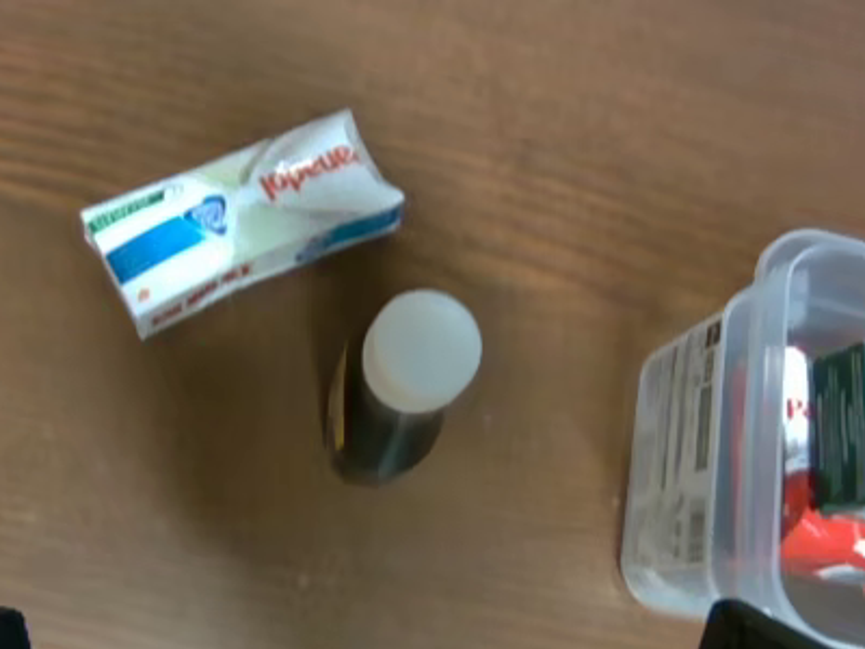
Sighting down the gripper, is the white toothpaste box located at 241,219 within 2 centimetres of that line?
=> no
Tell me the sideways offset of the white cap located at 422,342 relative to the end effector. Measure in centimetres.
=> right: 2.0 centimetres
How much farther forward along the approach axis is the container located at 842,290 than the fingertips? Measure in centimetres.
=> ~15.9 centimetres
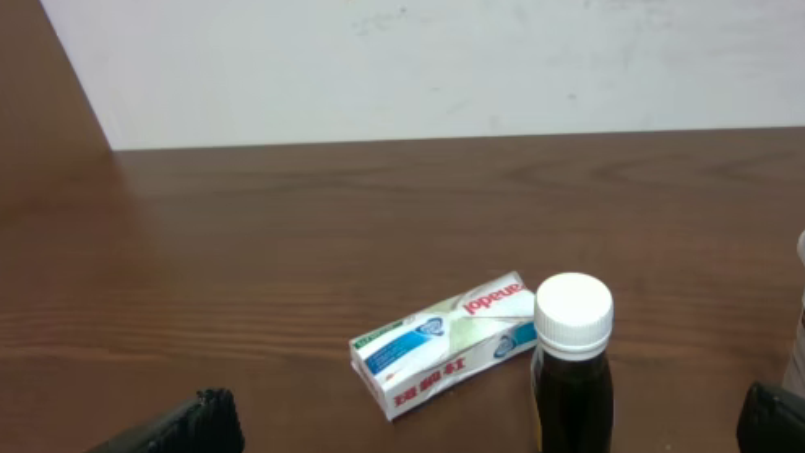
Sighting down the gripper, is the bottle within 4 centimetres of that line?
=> no
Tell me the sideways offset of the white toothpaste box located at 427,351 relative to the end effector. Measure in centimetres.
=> left: 2.6 centimetres
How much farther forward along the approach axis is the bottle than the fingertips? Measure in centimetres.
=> ~8.2 centimetres
